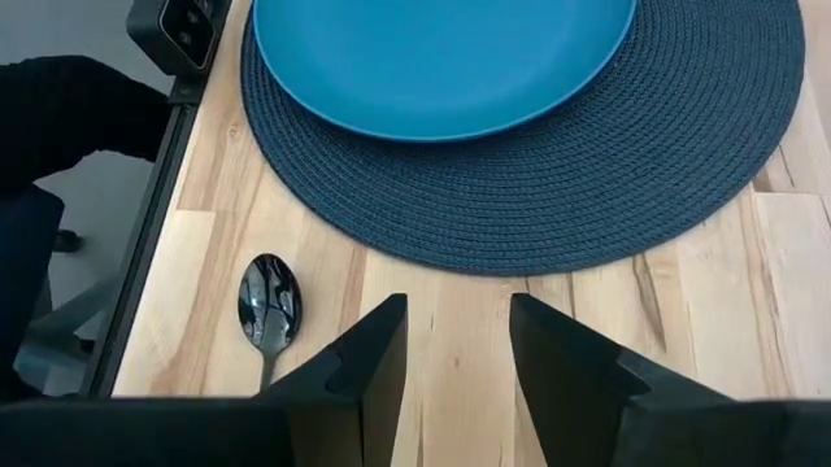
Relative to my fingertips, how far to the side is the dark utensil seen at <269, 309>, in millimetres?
Left 91 millimetres
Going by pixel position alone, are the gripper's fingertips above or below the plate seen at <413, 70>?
Below
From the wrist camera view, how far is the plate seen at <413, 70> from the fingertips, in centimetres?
22.7 centimetres
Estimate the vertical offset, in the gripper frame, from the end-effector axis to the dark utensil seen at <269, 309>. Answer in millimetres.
Down 62 millimetres
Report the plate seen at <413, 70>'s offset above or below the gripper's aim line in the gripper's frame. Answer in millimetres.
Up 61 millimetres
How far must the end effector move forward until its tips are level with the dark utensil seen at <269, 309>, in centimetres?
10.5 centimetres
